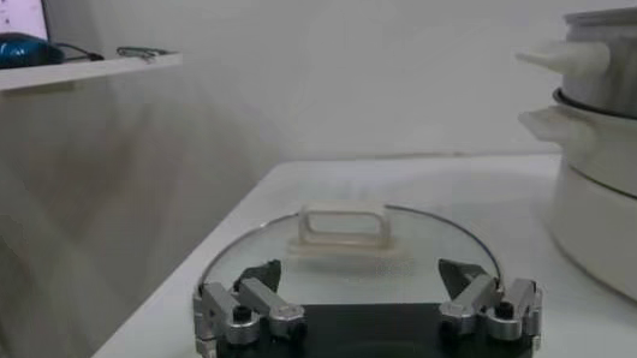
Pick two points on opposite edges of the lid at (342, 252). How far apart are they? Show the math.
True span ≈ 28.3 cm
Edge pixels: (222, 252), (490, 252)
Apparent span = 490 - 222 = 268 px
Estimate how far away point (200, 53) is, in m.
0.707
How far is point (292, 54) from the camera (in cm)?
68.4
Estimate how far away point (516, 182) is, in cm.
56.5
